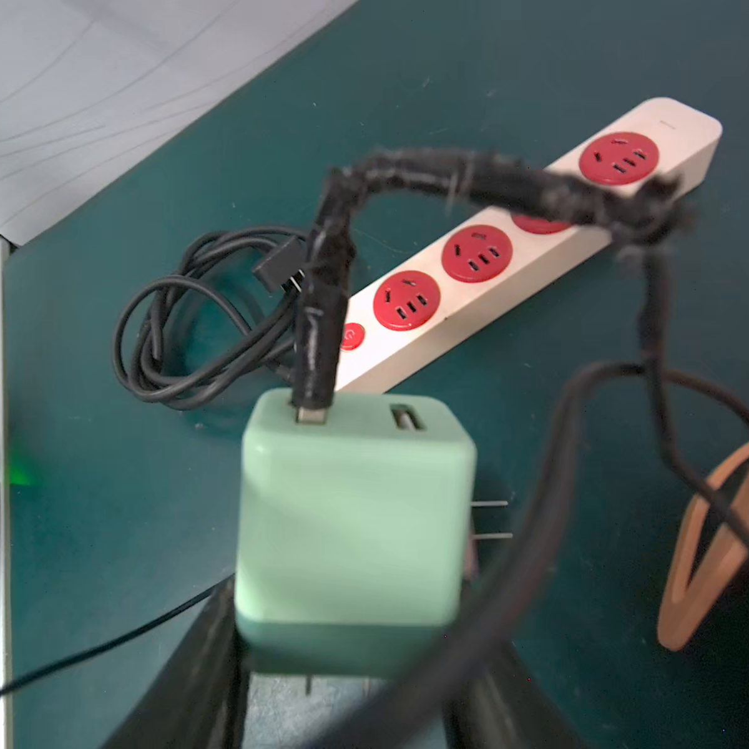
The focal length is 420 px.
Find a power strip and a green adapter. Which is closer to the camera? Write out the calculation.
Power strip: at (498, 258), depth ~ 22.8 cm
Green adapter: at (356, 487), depth ~ 7.1 cm
Comparison: 7.1 < 22.8
Answer: green adapter
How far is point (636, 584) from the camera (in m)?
0.171
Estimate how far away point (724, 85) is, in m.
0.276
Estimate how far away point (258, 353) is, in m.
0.256
